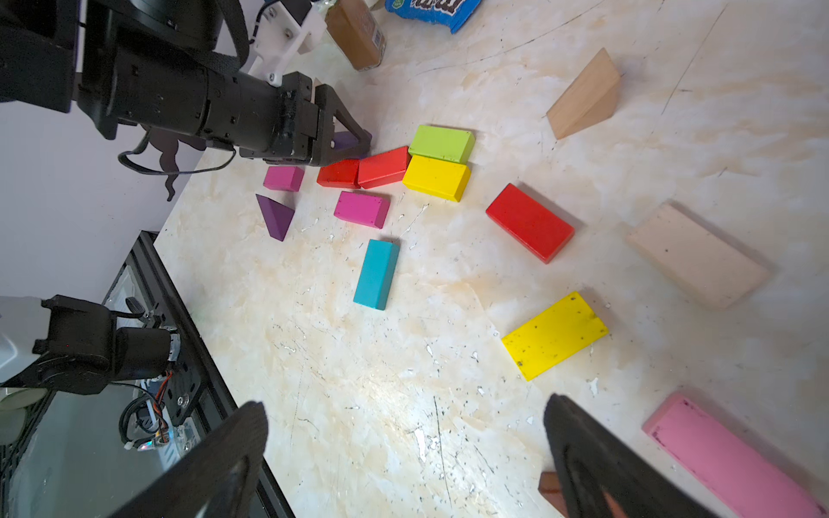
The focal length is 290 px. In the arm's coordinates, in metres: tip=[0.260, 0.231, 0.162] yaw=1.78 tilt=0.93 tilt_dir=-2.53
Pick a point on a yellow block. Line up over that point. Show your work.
Yellow block: at (568, 326)
Where the gripper would land: (497, 390)
Offset right in the image ≈ 0.054 m
Offset up in the image ≈ 0.040 m
Image right, in the arm's axes = (cos(yaw), sin(yaw)) = (cos(1.78), sin(1.78)) = (-0.208, 0.978)
Image up, in the arm's axes = (-sin(yaw), cos(yaw)) = (-0.978, -0.208)
Move = offset right · image right + offset up · image up = 0.054 · (-0.208, 0.978) + 0.040 · (-0.978, -0.208) = (-0.050, 0.044) m
New position = tip + move = (0.260, 0.231) + (-0.050, 0.044) = (0.210, 0.275) m
Distance to move = √((-0.050)² + 0.044²) = 0.067 m
Lined up to begin with (within 0.02 m)? 0.067 ≥ 0.02, so no
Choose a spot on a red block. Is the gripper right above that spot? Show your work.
Red block: at (519, 214)
Where the gripper would land: (497, 390)
Offset right in the image ≈ 0.034 m
Offset up in the image ≈ 0.121 m
Image right, in the arm's axes = (cos(yaw), sin(yaw)) = (cos(1.78), sin(1.78)) = (-0.208, 0.978)
Image up, in the arm's axes = (-sin(yaw), cos(yaw)) = (-0.978, -0.208)
Move = offset right · image right + offset up · image up = 0.034 · (-0.208, 0.978) + 0.121 · (-0.978, -0.208) = (-0.125, 0.008) m
New position = tip + move = (0.260, 0.231) + (-0.125, 0.008) = (0.135, 0.239) m
Distance to move = √((-0.125)² + 0.008²) = 0.125 m
Lined up (within 0.02 m)? 0.125 ≥ 0.02, so no
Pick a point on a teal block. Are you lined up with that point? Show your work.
Teal block: at (381, 252)
Where the gripper would land: (497, 390)
Offset right in the image ≈ -0.095 m
Offset up in the image ≈ 0.112 m
Image right, in the arm's axes = (cos(yaw), sin(yaw)) = (cos(1.78), sin(1.78)) = (-0.208, 0.978)
Image up, in the arm's axes = (-sin(yaw), cos(yaw)) = (-0.978, -0.208)
Move = offset right · image right + offset up · image up = -0.095 · (-0.208, 0.978) + 0.112 · (-0.978, -0.208) = (-0.090, -0.116) m
New position = tip + move = (0.260, 0.231) + (-0.090, -0.116) = (0.170, 0.115) m
Distance to move = √((-0.090)² + (-0.116)²) = 0.147 m
Lined up (within 0.02 m)? 0.147 ≥ 0.02, so no
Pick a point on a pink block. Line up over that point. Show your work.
Pink block: at (364, 209)
Where the gripper would land: (497, 390)
Offset right in the image ≈ -0.116 m
Offset up in the image ≈ 0.160 m
Image right, in the arm's axes = (cos(yaw), sin(yaw)) = (cos(1.78), sin(1.78)) = (-0.208, 0.978)
Image up, in the arm's axes = (-sin(yaw), cos(yaw)) = (-0.978, -0.208)
Move = offset right · image right + offset up · image up = -0.116 · (-0.208, 0.978) + 0.160 · (-0.978, -0.208) = (-0.132, -0.147) m
New position = tip + move = (0.260, 0.231) + (-0.132, -0.147) = (0.128, 0.084) m
Distance to move = √((-0.132)² + (-0.147)²) = 0.198 m
Lined up to begin with (within 0.02 m)? 0.198 ≥ 0.02, so no
